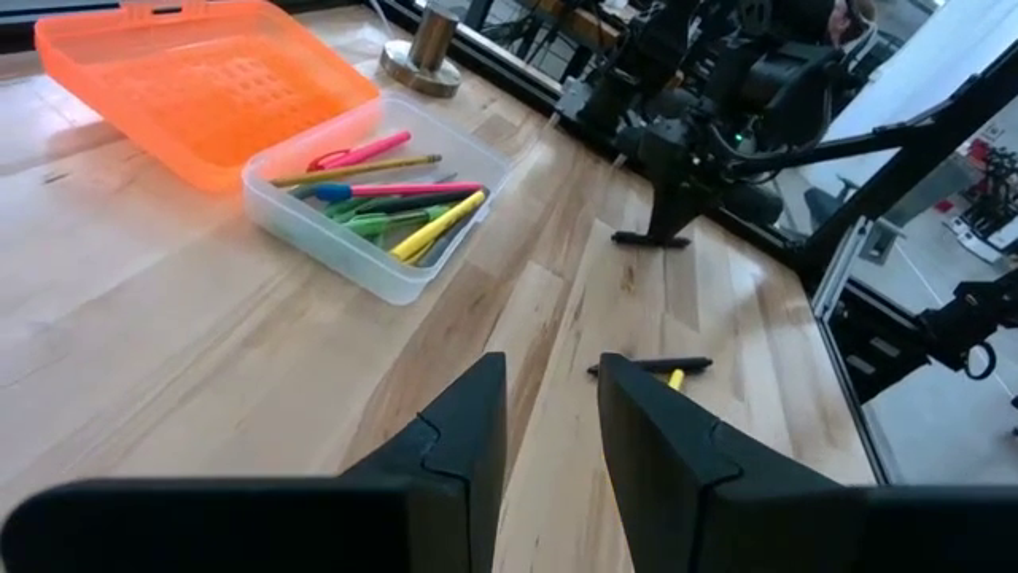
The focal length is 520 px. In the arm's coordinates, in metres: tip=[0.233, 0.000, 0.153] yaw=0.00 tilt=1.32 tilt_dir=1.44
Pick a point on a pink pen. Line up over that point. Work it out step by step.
Pink pen: pixel (341, 158)
Spot straight below the gripper: below the picture
Error right in the picture ≈ -0.096 m
Error up in the picture ≈ 0.301 m
Picture right, in the arm's axes = (cos(yaw), sin(yaw)) = (cos(0.00), sin(0.00)) = (1.000, 0.000)
Picture up, in the arm's axes = (-sin(yaw), cos(yaw)) = (0.000, 1.000)
Move = error right × picture right + error up × picture up = -0.096 × (1.000, 0.000) + 0.301 × (0.000, 1.000) = (-0.096, 0.301) m
Goal = tip + move = (0.233, 0.000) + (-0.096, 0.301) = (0.137, 0.301) m
Distance to move = √((-0.096)² + 0.301²) = 0.316 m
Lined up already (within 0.02 m)? 0.316 ≥ 0.02, so no
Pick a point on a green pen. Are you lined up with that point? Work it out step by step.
Green pen: pixel (373, 223)
Spot straight below the gripper: below the picture
Error right in the picture ≈ -0.054 m
Error up in the picture ≈ 0.228 m
Picture right, in the arm's axes = (cos(yaw), sin(yaw)) = (cos(0.00), sin(0.00)) = (1.000, 0.000)
Picture up, in the arm's axes = (-sin(yaw), cos(yaw)) = (0.000, 1.000)
Move = error right × picture right + error up × picture up = -0.054 × (1.000, 0.000) + 0.228 × (0.000, 1.000) = (-0.054, 0.228) m
Goal = tip + move = (0.233, 0.000) + (-0.054, 0.228) = (0.179, 0.228) m
Distance to move = √((-0.054)² + 0.228²) = 0.234 m
Lined up (within 0.02 m)? 0.234 ≥ 0.02, so no
